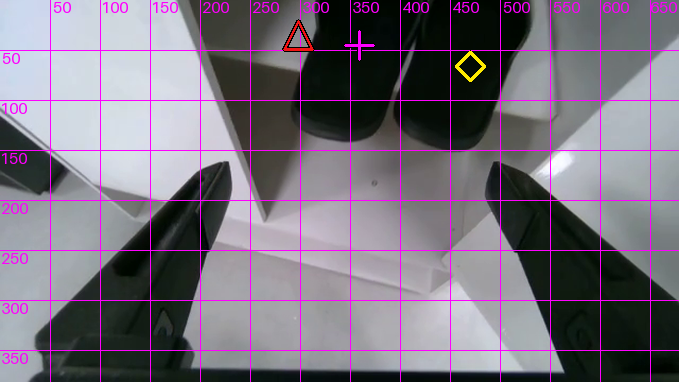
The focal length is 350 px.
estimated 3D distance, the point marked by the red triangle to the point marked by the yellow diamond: 144 mm
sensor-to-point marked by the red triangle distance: 296 mm
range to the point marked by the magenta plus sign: 263 mm
